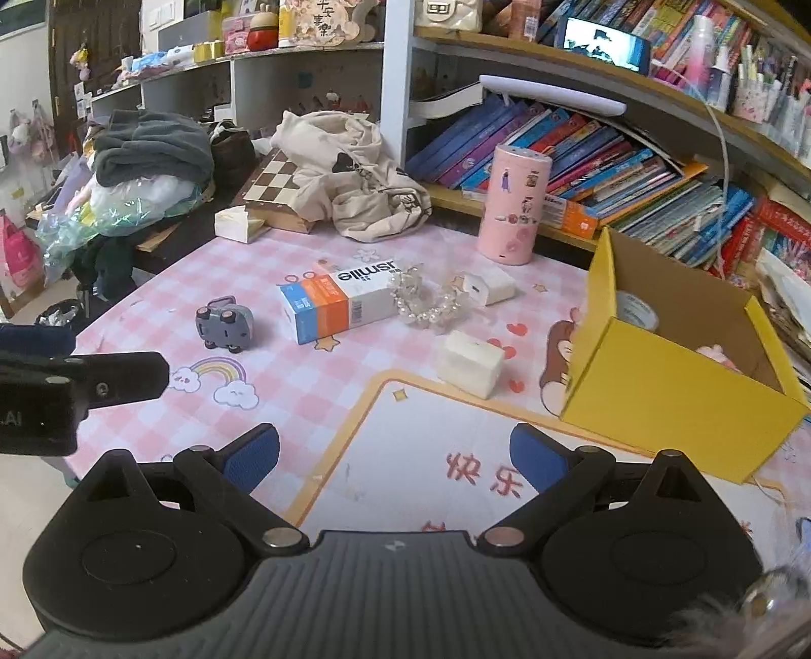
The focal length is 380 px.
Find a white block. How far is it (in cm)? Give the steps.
Position in the image: (469, 362)
Opposite edges: (439, 351), (498, 376)
Apparent size = √((498 - 439)² + (376 - 351)²) = 64 px
Physical size ≈ 5.5 cm
Depth = focal length × physical size / apparent size = 380 × 5.5 / 64 = 32.7 cm
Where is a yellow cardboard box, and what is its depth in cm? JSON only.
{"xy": [640, 388], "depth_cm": 25.5}
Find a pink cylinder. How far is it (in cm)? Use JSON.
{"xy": [519, 172], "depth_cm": 44.1}
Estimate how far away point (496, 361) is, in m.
0.312
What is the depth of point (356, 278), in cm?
39.7
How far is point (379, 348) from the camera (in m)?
0.377
